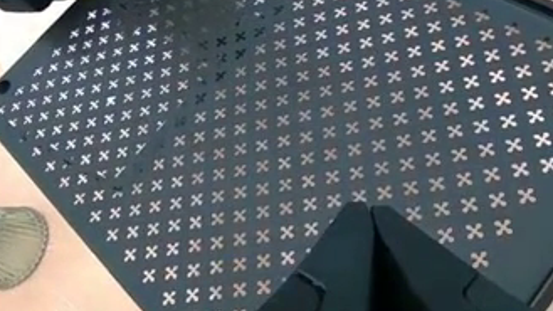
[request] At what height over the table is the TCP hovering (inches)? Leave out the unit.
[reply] 9.8
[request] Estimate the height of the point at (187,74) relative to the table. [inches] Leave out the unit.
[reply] 5.2
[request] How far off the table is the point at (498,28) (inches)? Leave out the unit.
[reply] 5.3
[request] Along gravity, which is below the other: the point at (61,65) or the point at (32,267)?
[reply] point at (32,267)
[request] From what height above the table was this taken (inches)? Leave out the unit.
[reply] 14.0
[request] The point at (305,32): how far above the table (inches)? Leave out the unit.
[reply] 5.2
